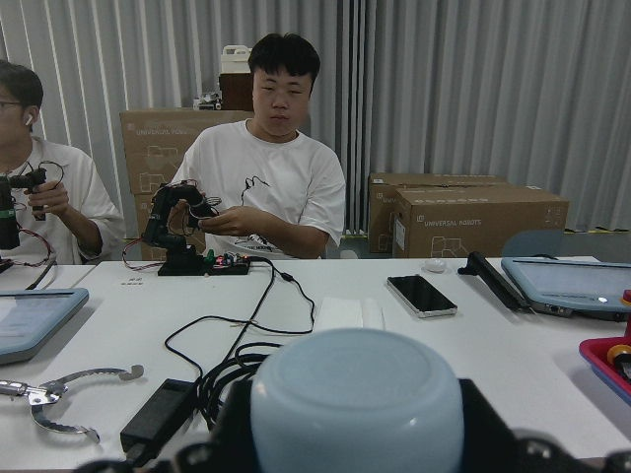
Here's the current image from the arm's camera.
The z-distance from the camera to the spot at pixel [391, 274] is 40.3 in.
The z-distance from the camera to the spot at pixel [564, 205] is 102.5 in.
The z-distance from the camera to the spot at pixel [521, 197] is 105.7 in.
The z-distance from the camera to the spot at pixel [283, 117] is 52.3 in.
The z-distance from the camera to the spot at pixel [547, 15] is 119.3 in.
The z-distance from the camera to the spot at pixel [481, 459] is 4.9 in.
